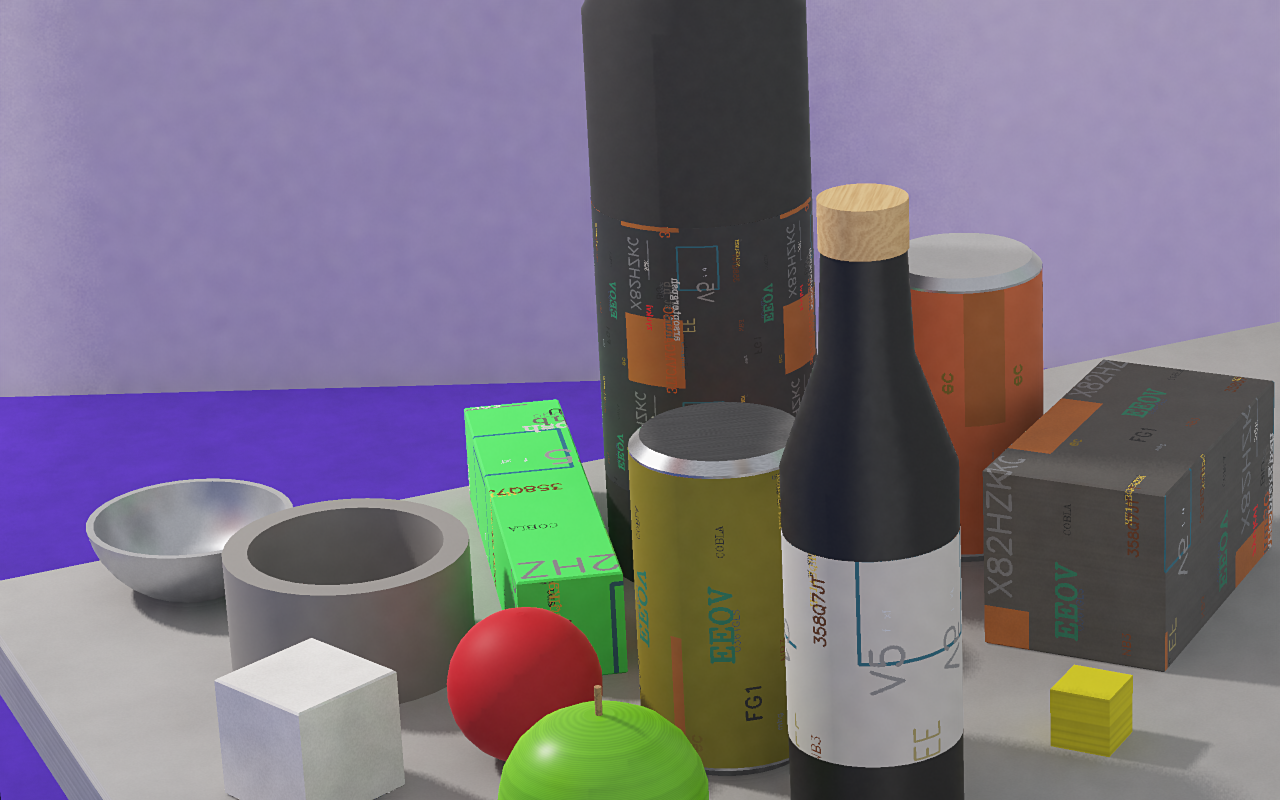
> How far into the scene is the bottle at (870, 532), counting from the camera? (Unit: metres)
1.18
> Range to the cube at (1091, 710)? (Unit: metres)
1.29
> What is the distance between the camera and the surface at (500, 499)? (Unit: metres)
1.44
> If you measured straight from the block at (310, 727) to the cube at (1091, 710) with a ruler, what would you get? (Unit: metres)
0.28
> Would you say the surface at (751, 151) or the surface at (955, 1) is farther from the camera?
surface at (955, 1)
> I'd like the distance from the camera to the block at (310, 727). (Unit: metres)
1.26
